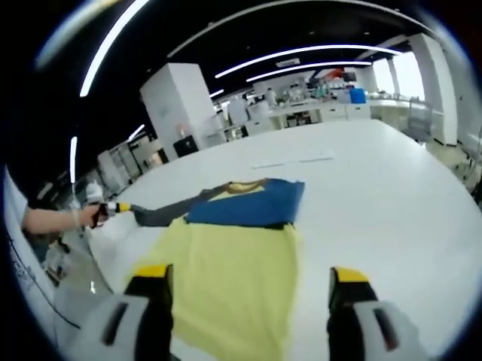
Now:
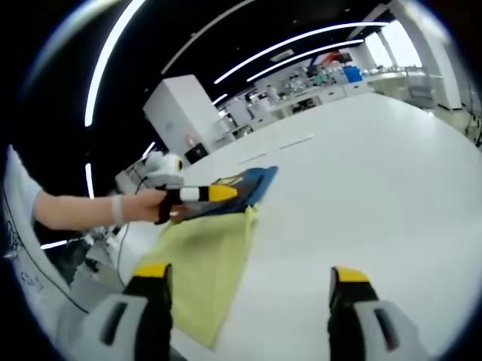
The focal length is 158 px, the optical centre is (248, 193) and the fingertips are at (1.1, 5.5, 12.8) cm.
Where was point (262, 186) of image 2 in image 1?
[294, 201]
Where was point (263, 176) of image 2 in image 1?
[292, 191]
